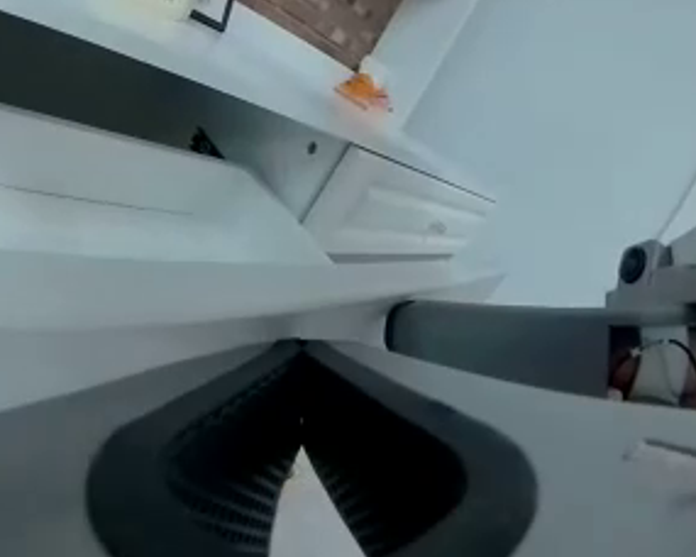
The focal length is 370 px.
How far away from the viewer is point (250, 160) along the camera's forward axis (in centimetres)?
47.3

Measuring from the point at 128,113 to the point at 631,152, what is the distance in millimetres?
1305

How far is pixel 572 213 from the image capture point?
3.490ft

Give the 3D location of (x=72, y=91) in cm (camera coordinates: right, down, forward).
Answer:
(-42.1, -26.0, 41.4)

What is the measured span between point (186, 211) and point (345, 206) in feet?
0.628

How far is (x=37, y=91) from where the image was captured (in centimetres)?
37.6

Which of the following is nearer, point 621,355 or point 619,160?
point 621,355

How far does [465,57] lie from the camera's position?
115.2 centimetres

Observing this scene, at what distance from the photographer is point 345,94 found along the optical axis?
97.2 cm

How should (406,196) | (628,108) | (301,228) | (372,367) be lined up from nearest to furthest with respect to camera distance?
(372,367) → (301,228) → (406,196) → (628,108)

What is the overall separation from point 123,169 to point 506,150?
1.156 metres

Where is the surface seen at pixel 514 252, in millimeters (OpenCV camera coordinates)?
(534, -63, 1173)

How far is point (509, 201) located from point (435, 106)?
43.5 cm

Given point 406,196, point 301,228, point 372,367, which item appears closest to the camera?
point 372,367

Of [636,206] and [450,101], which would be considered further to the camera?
[450,101]

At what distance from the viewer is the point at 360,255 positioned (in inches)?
22.00

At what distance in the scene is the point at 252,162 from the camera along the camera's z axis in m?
0.471

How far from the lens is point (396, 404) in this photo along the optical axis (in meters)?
0.084

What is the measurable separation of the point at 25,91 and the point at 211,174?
0.332 meters

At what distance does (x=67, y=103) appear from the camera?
0.423 m

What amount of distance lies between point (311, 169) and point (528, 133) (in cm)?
99.0

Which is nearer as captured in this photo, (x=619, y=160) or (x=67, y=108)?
(x=67, y=108)

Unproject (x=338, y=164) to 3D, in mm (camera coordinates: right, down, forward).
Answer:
(-9, -123, 392)
